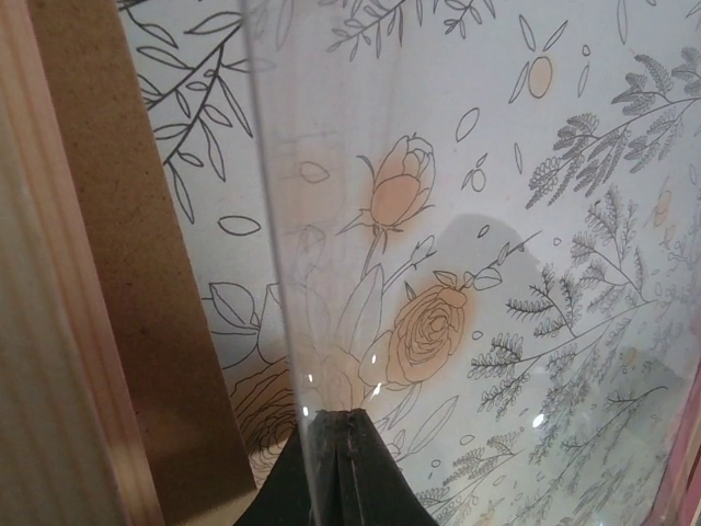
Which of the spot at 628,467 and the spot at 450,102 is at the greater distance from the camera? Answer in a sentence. Between the spot at 628,467 and the spot at 450,102, the more distant from the lens is the spot at 628,467.
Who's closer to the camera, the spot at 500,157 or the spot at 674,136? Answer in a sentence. Of the spot at 674,136 and the spot at 500,157, the one nearer the lens is the spot at 500,157.
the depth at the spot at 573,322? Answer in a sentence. The spot at 573,322 appears at a camera distance of 16.4 cm.
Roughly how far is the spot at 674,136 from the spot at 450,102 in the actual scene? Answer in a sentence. The actual distance between the spot at 674,136 and the spot at 450,102 is close to 11.4 cm.
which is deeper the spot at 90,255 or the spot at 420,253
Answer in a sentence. Between the spot at 90,255 and the spot at 420,253, the one lying at greater depth is the spot at 420,253.
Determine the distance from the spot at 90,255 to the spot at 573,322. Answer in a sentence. The vector from the spot at 90,255 to the spot at 573,322 has a length of 15.2 cm.
